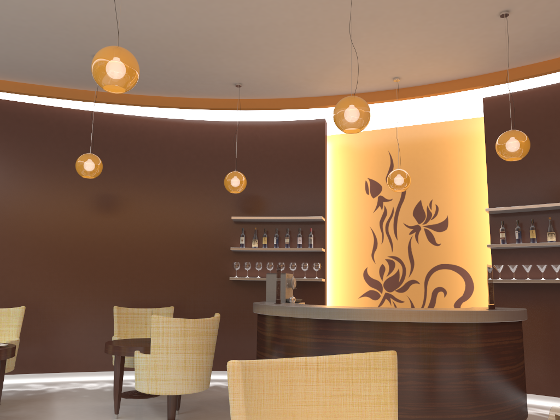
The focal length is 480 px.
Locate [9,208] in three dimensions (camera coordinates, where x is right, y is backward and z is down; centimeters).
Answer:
(-367, -658, -2)

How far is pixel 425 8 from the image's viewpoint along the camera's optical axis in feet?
15.6

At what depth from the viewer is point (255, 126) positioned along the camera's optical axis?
24.4 ft

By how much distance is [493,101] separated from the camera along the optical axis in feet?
20.8

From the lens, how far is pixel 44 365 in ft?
21.2

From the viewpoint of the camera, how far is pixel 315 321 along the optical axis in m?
4.34

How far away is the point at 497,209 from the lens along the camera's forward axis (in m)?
5.89

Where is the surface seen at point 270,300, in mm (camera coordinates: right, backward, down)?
(-107, -5728, 1069)

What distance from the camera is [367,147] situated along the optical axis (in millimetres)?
7768

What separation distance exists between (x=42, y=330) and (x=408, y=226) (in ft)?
17.6

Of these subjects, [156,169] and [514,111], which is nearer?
[514,111]

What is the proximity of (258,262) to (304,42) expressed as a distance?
125 inches

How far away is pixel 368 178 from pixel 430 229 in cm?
125

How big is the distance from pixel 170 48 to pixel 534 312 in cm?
528

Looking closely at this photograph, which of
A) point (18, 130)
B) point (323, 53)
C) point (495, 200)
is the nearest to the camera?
point (323, 53)

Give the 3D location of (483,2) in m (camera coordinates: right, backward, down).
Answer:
(1.95, -4.65, -1.99)

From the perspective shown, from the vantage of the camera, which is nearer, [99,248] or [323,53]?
[323,53]

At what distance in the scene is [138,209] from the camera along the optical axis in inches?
279

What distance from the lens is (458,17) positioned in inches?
193

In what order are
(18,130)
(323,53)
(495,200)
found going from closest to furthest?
(323,53) → (495,200) → (18,130)

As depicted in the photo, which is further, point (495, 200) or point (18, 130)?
point (18, 130)

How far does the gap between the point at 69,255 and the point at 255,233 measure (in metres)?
2.60

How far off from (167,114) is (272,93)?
5.61ft
